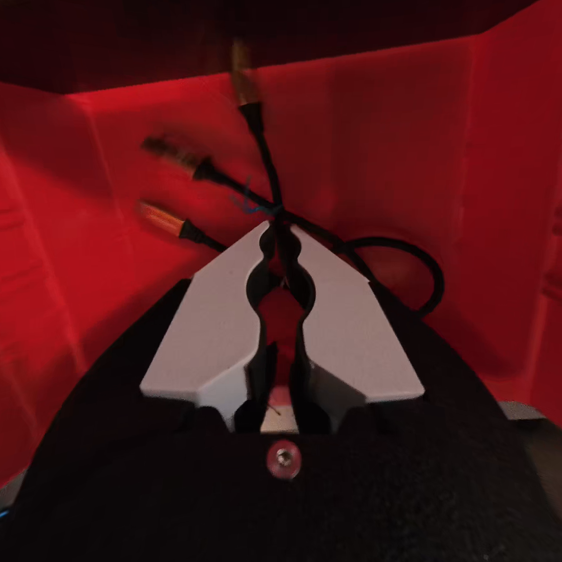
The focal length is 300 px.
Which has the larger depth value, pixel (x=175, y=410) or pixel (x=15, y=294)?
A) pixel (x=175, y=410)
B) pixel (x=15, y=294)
B) pixel (x=15, y=294)
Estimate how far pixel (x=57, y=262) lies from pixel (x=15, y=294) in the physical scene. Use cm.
2.0 cm
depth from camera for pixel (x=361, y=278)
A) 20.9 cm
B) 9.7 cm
B) 9.7 cm
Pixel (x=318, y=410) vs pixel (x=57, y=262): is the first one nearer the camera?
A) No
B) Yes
A) No
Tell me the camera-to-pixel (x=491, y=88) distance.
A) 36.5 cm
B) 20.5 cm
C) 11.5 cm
C) 11.5 cm
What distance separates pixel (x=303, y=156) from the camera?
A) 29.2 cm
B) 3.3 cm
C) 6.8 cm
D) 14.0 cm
D) 14.0 cm
